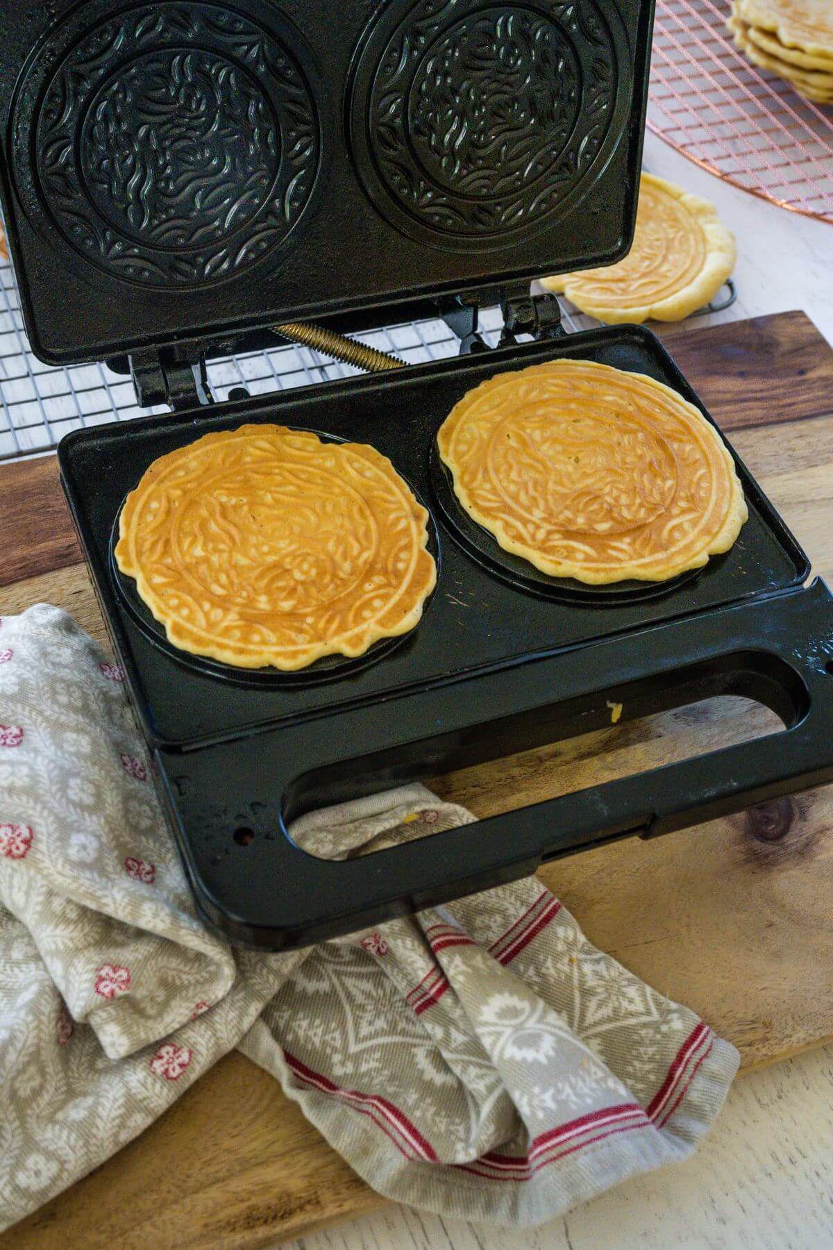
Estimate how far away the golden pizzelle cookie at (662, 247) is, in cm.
96.9
